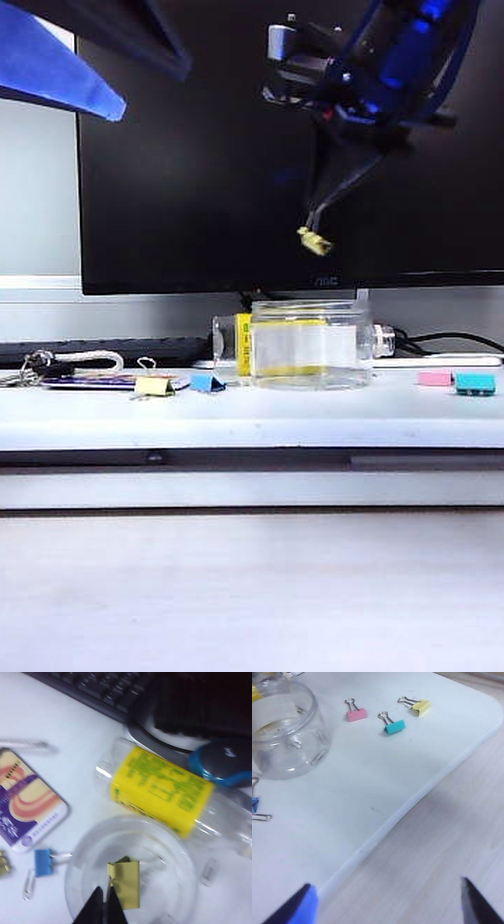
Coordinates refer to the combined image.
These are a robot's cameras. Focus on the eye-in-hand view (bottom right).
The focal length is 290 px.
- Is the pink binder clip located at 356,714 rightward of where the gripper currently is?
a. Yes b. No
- b. No
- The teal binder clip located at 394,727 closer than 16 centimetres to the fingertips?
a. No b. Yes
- a. No
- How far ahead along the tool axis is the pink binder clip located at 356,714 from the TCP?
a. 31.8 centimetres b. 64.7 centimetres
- a. 31.8 centimetres
